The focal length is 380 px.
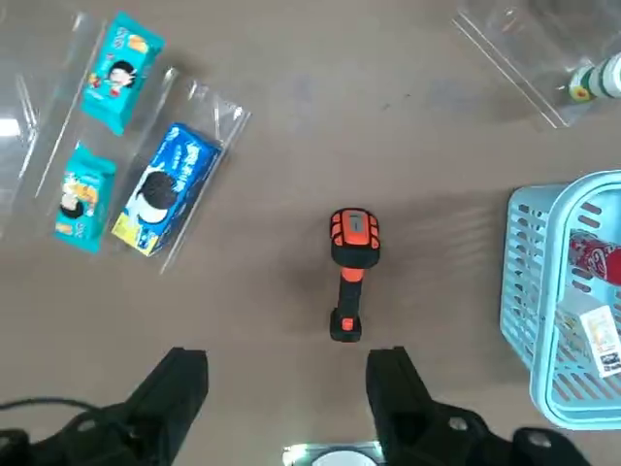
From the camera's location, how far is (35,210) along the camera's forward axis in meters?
0.594

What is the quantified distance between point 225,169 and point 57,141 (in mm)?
259

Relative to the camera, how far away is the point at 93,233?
1.556 feet

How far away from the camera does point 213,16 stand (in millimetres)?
521

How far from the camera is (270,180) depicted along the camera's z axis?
1.890 feet

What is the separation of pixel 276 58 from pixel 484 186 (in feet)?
1.196

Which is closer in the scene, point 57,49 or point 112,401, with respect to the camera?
point 57,49

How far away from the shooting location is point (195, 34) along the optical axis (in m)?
0.527

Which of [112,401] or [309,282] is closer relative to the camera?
[309,282]

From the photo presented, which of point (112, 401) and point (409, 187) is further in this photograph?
point (112, 401)

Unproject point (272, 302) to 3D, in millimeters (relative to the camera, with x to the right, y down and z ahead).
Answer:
(-69, 109, 626)

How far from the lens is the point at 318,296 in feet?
2.042

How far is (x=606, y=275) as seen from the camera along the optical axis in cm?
48.5

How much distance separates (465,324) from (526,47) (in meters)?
0.432

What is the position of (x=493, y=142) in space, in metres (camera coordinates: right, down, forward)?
(0.268, -0.141, 0.557)

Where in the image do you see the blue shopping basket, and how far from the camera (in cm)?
(524, 282), 52.3 cm

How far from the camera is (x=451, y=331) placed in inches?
24.99

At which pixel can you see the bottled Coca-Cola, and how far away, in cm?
(594,258), 50.5 cm

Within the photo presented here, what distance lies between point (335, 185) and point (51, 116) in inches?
17.25

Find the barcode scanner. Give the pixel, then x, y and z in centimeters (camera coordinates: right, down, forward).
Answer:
(349, 273), at (5.1, 5.1, 53.3)
